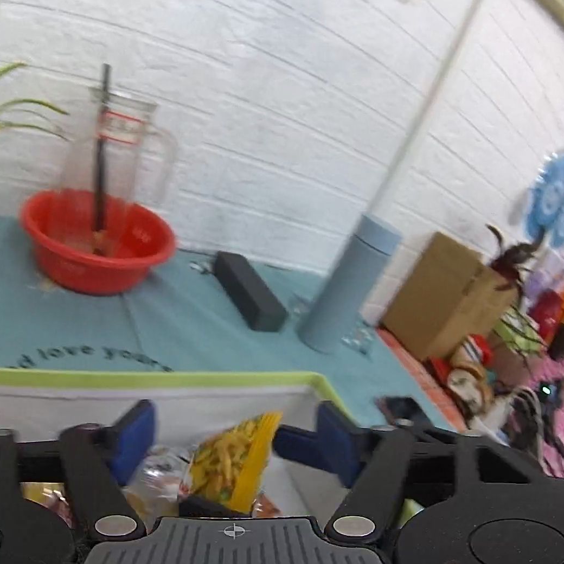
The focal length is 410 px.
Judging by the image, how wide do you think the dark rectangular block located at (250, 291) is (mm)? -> 57 millimeters.
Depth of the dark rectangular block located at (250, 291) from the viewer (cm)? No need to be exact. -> 54 centimeters.
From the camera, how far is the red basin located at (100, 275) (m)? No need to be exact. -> 0.41 meters.
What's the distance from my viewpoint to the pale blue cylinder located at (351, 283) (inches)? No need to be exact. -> 19 inches.
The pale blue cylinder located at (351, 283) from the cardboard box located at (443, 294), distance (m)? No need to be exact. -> 0.42 meters.
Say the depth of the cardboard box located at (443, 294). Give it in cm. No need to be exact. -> 80 centimeters.
